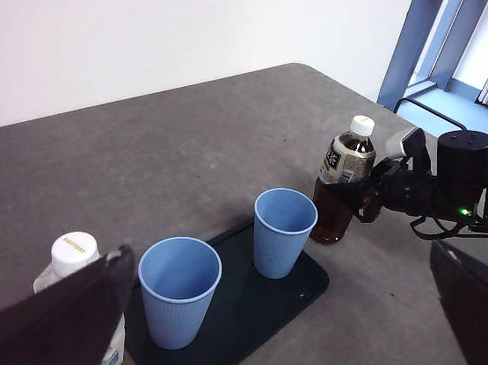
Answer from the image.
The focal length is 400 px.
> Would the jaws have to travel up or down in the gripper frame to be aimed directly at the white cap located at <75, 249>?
It's down.
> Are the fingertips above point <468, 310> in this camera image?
Yes.
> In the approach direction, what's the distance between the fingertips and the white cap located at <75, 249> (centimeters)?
Estimated 15 cm.
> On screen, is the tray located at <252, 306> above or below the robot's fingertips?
The tray located at <252, 306> appears below the robot's fingertips in the 2D image.
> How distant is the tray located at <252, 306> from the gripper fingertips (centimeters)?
Close to 43 cm.
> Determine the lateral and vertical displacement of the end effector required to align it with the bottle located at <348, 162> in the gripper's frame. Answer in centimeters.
The gripper should go 9 cm to the right and 13 cm down.
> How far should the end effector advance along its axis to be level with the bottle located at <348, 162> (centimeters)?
Looks like 40 cm.
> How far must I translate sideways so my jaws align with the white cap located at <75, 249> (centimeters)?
Looks like 15 cm to the left.
